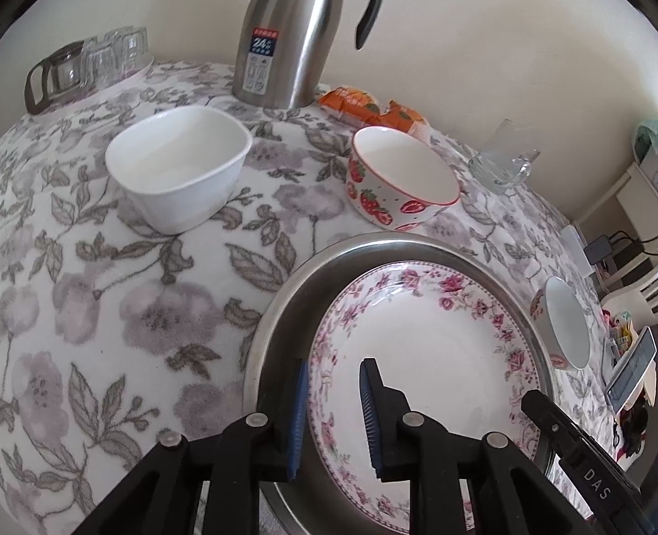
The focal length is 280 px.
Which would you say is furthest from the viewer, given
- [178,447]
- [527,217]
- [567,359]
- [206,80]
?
[527,217]

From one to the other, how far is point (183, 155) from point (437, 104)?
46.1 centimetres

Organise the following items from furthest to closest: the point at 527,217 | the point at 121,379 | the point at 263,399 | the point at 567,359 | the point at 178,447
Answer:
1. the point at 527,217
2. the point at 567,359
3. the point at 121,379
4. the point at 263,399
5. the point at 178,447

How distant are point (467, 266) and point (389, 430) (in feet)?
0.542

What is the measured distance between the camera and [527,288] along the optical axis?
0.978 feet

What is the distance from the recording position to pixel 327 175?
0.285 metres

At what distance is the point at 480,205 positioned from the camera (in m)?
0.349

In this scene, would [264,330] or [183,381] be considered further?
[183,381]

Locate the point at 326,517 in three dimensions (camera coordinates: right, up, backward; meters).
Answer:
(-0.001, -0.110, -0.087)

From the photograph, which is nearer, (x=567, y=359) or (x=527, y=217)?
(x=567, y=359)

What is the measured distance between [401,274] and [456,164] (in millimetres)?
318

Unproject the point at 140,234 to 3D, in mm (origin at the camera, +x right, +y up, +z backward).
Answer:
(-154, 31, -191)

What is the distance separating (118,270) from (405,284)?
0.709ft

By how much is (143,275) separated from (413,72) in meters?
0.522

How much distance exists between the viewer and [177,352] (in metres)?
0.158

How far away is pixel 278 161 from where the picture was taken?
0.902 feet

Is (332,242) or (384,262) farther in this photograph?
(332,242)

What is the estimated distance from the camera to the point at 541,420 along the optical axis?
0.399ft

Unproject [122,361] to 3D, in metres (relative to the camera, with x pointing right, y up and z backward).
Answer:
(-0.137, -0.058, -0.141)

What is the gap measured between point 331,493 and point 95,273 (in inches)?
8.62

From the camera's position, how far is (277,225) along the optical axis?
9.18 inches

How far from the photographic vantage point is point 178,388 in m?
0.146

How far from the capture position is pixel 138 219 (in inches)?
7.78
